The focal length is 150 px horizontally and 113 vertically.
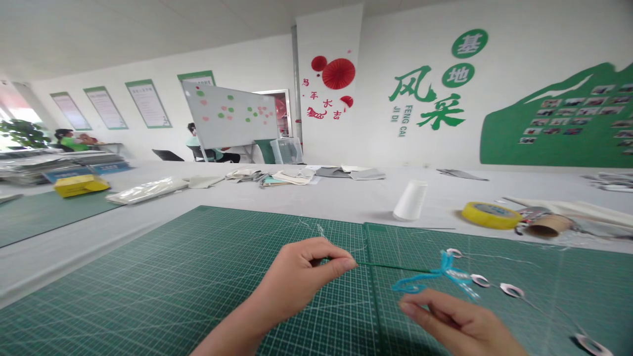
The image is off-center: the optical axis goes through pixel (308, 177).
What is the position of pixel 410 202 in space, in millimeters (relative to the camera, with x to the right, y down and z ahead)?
(302, 97, 454)

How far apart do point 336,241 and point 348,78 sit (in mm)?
2790

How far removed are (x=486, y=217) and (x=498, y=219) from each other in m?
0.03

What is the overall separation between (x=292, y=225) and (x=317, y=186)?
1.178 feet

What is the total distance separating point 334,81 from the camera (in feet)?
7.33

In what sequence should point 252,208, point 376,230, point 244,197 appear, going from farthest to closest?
1. point 244,197
2. point 252,208
3. point 376,230

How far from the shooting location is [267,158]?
2709 millimetres

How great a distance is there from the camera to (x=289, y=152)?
9.041 ft

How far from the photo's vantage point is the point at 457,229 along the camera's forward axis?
0.44m

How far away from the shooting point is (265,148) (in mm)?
2650

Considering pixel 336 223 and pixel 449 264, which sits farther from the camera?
pixel 336 223

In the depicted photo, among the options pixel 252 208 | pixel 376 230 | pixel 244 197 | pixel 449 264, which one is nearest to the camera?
pixel 449 264

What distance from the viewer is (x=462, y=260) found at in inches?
13.10

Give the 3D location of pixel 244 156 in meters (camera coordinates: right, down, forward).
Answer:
(-1.837, -0.784, 4.386)

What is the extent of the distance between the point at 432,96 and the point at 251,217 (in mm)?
3402

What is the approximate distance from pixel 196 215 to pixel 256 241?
0.32m

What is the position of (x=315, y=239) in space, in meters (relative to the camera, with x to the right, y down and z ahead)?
(0.010, 0.112, 0.209)

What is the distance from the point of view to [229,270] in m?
0.33

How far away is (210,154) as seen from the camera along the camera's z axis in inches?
129.99

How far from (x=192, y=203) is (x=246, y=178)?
0.32 metres

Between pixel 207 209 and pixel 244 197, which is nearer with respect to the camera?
pixel 207 209

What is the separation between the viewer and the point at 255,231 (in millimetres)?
446

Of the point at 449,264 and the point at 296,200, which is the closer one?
the point at 449,264
